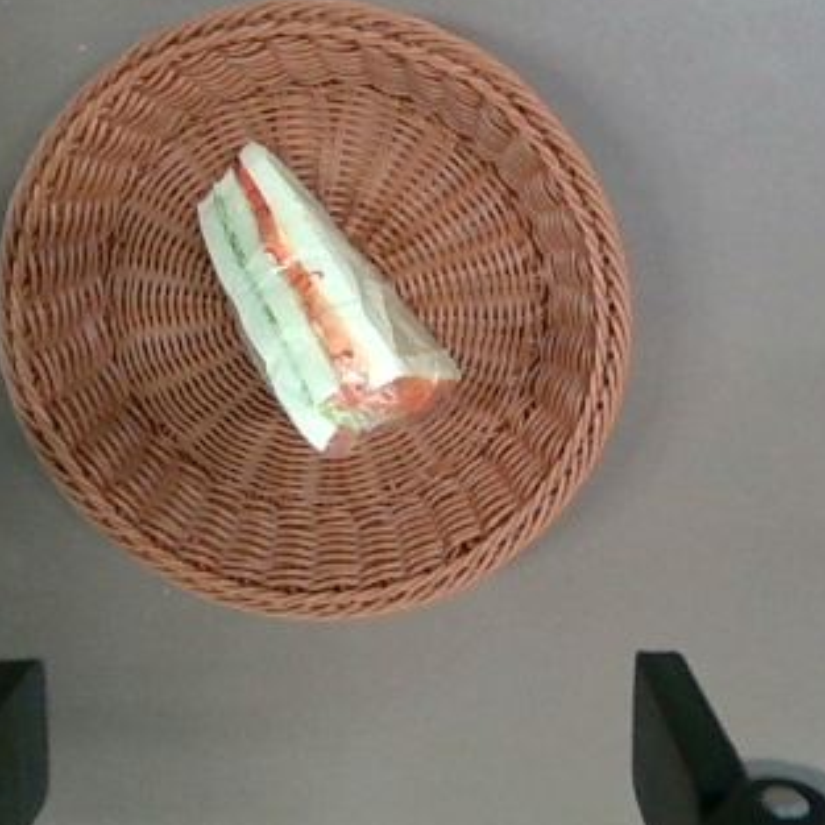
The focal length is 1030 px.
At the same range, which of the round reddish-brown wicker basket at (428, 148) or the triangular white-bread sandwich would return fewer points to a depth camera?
The triangular white-bread sandwich
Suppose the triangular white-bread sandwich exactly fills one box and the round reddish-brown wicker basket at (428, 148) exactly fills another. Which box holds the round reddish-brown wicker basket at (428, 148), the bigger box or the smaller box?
The bigger box
